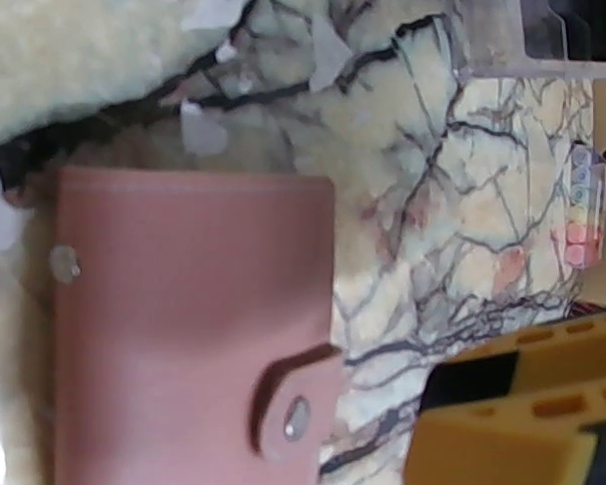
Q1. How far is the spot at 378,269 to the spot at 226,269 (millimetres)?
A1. 103 mm

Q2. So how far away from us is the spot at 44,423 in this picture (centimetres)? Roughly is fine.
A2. 11 cm

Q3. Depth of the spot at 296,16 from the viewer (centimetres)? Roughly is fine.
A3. 17 cm

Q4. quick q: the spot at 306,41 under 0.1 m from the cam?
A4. nope

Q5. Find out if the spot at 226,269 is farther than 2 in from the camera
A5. yep

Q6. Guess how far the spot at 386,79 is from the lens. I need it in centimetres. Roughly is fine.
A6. 21 cm

